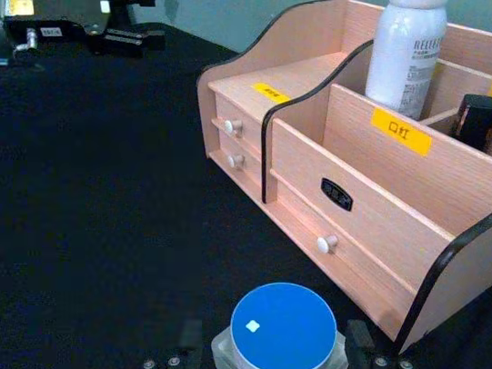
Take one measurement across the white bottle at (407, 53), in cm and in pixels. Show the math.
True span: about 4.4 cm
Edges: (374, 44), (437, 61)
Span in pixels = sqrt((437 - 374)^2 + (61 - 44)^2) = 65 px
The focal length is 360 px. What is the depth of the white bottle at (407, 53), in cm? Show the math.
Depth = focal length * true span / span in pixels = 360 * 4.4 / 65 = 24.4 cm
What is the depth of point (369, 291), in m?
0.25
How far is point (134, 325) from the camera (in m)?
0.25
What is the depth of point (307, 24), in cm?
37.0
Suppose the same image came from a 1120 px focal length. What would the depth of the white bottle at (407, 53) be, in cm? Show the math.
Depth = focal length * true span / span in pixels = 1120 * 4.4 / 65 = 75.8 cm
